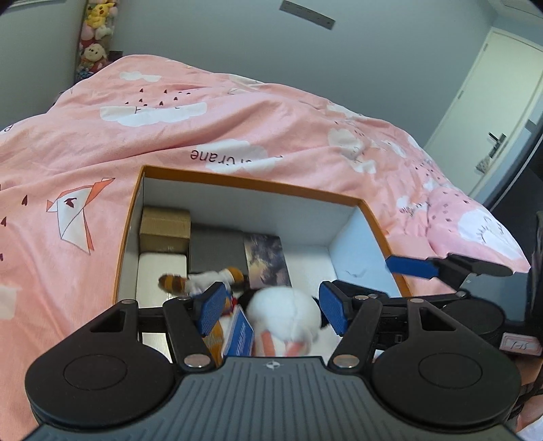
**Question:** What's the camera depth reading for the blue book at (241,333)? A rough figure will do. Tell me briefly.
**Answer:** 21 cm or so.

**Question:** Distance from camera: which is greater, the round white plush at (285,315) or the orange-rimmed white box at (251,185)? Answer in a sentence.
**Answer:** That's the orange-rimmed white box.

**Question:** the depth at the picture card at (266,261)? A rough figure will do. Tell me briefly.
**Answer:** 33 cm, roughly.

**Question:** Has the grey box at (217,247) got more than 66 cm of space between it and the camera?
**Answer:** no

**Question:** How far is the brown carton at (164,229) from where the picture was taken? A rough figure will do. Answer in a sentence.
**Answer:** That's 26 cm.

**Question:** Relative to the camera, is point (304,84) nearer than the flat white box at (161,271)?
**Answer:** no

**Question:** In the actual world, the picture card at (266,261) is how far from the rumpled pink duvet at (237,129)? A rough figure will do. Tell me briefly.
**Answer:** Roughly 29 cm.

